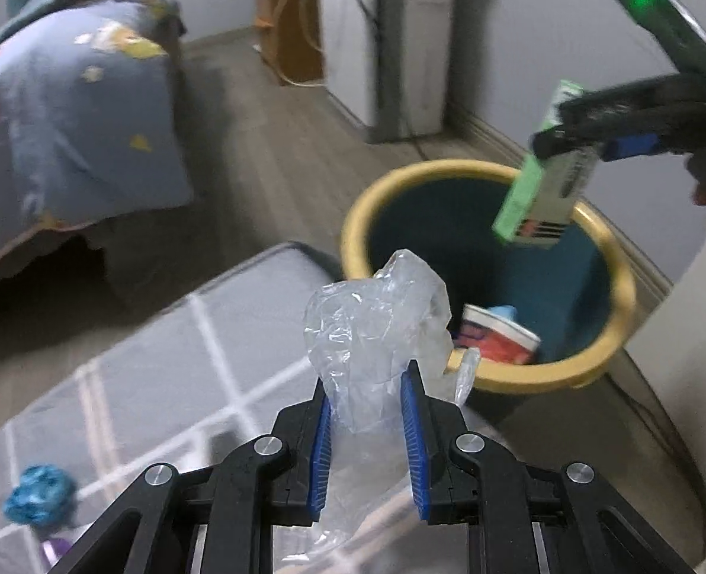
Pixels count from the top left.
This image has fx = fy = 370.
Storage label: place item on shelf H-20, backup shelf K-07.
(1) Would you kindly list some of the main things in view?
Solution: Gripper arms, plastic bag, bin, box, checked cloth
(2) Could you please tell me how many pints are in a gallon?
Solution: There are eight pints in a gallon.
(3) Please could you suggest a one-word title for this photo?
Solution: Tidying
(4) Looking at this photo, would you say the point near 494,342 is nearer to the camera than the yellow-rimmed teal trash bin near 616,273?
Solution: No.
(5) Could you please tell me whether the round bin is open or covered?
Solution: Open
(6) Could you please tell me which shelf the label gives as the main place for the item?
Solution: H-20
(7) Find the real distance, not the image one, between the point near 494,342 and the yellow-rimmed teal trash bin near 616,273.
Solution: 0.182 m.
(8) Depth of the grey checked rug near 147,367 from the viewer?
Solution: 0.261 m.
